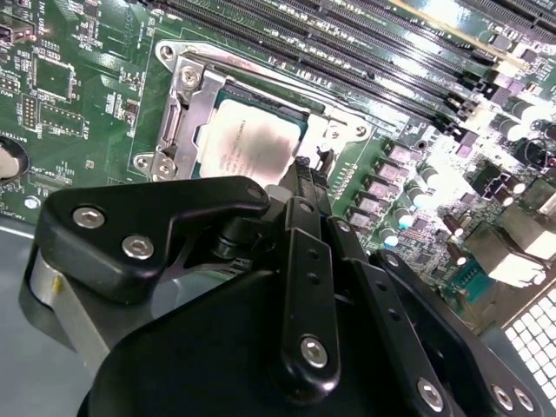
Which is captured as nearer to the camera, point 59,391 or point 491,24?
point 491,24

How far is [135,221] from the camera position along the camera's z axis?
77 mm

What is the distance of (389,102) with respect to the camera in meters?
0.157

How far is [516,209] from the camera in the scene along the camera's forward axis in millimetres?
181

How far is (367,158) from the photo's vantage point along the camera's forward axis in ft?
0.568

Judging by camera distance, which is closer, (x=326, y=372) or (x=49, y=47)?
(x=326, y=372)

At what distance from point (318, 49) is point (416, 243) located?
0.124 m

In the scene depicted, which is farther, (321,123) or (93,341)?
(321,123)

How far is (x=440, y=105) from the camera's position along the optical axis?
0.156m

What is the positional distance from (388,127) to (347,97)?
0.026m

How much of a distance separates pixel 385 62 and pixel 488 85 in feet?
0.141

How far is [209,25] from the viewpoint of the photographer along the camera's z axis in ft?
0.459

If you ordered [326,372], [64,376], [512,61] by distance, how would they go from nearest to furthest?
[326,372] → [512,61] → [64,376]

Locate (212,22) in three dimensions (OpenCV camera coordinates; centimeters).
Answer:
(-2.6, -7.5, 13.9)

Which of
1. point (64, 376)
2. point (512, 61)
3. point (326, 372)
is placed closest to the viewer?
point (326, 372)

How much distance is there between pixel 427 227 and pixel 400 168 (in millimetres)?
47

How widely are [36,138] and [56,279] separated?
13.0cm

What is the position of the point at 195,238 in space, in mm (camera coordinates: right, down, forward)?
(-23, 9, 100)

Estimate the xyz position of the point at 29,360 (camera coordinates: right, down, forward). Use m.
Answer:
(-0.135, 0.084, 0.186)

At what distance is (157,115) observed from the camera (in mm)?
161

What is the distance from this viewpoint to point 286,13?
13.7 centimetres

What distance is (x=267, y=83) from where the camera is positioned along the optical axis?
15.2 cm

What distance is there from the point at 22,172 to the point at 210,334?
0.167 m
